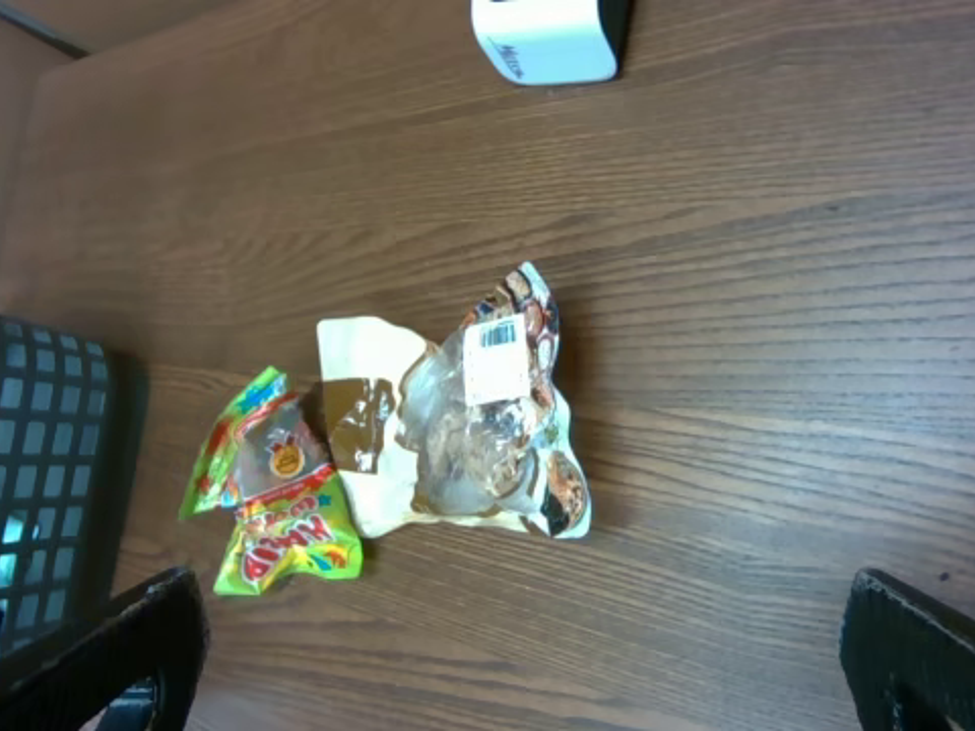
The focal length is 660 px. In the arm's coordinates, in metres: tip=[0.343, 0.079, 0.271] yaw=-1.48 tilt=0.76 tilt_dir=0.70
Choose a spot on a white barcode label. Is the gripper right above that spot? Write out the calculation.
White barcode label: at (496, 356)
Going straight down, the gripper lands at: (783, 514)
Offset right in the picture ≈ -0.147 m
Offset up in the picture ≈ 0.089 m
Picture right, in the arm's axes = (cos(yaw), sin(yaw)) = (cos(-1.48), sin(-1.48)) = (0.091, -0.996)
Picture up, in the arm's axes = (-sin(yaw), cos(yaw)) = (0.996, 0.091)
Move = offset right × picture right + offset up × picture up = -0.147 × (0.091, -0.996) + 0.089 × (0.996, 0.091) = (0.075, 0.155) m
New position = tip + move = (0.343, 0.079) + (0.075, 0.155) = (0.418, 0.234) m
Length of the move = √(0.075² + 0.155²) = 0.172 m
Lined up (within 0.02 m)? 0.172 ≥ 0.02, so no
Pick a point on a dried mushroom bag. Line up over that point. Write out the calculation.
Dried mushroom bag: at (451, 443)
Going straight down, the gripper lands at: (783, 514)
Offset right in the picture ≈ -0.185 m
Offset up in the picture ≈ 0.039 m
Picture right, in the arm's axes = (cos(yaw), sin(yaw)) = (cos(-1.48), sin(-1.48)) = (0.091, -0.996)
Picture up, in the arm's axes = (-sin(yaw), cos(yaw)) = (0.996, 0.091)
Move = offset right × picture right + offset up × picture up = -0.185 × (0.091, -0.996) + 0.039 × (0.996, 0.091) = (0.022, 0.188) m
New position = tip + move = (0.343, 0.079) + (0.022, 0.188) = (0.365, 0.267) m
Length of the move = √(0.022² + 0.188²) = 0.189 m
Lined up already (within 0.02 m)? 0.189 ≥ 0.02, so no
